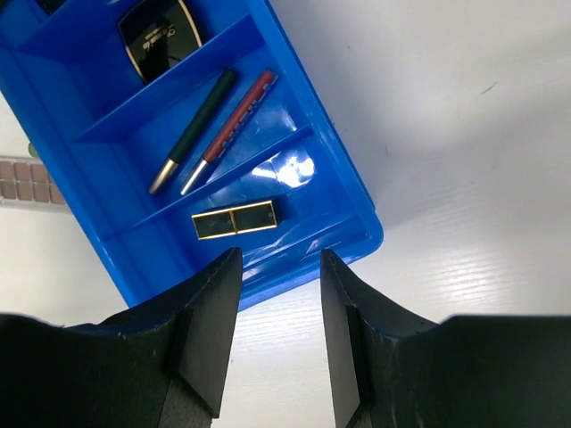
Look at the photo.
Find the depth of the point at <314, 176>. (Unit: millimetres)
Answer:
about 295 millimetres
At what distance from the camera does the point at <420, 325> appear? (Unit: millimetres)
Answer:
about 70 millimetres
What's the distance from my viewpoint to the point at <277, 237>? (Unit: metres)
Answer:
about 0.31 metres
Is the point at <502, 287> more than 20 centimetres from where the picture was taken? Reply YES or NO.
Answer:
YES
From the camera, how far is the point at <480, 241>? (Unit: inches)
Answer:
about 11 inches
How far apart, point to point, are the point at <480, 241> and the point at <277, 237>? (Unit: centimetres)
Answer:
about 17 centimetres
